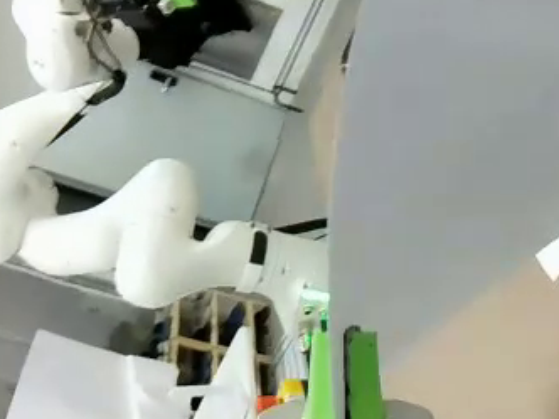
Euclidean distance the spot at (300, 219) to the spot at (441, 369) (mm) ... 3367
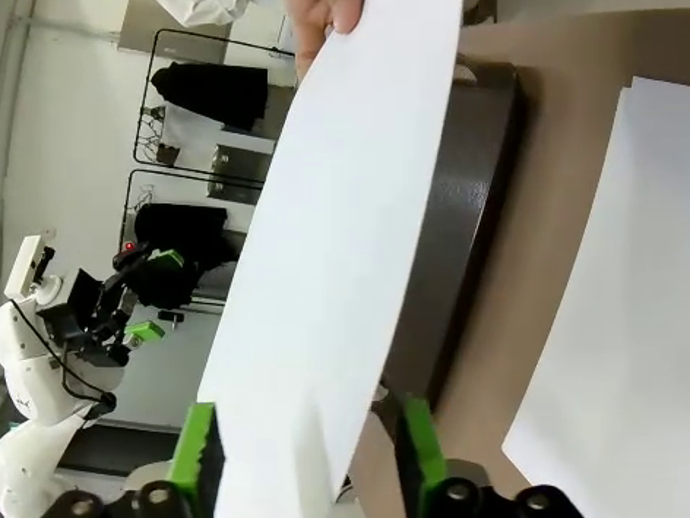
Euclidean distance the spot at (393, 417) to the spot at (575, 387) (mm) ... 254
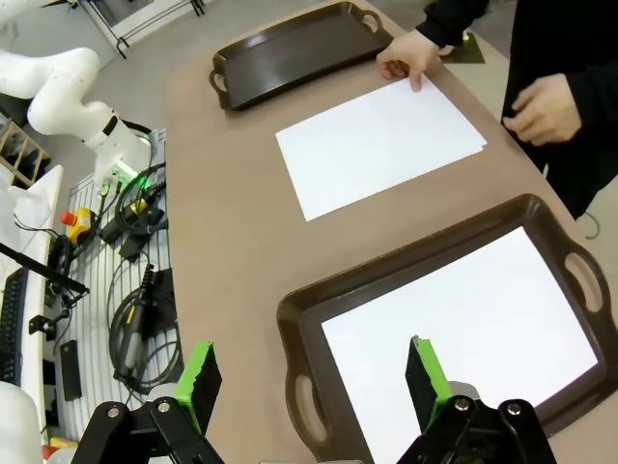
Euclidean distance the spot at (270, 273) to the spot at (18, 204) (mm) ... 1010
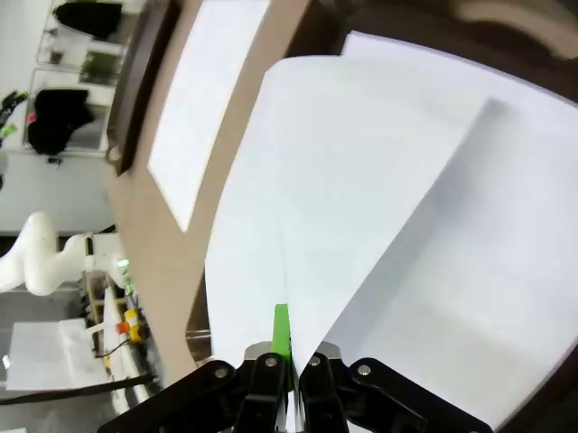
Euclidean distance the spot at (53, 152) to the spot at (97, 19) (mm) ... 1783
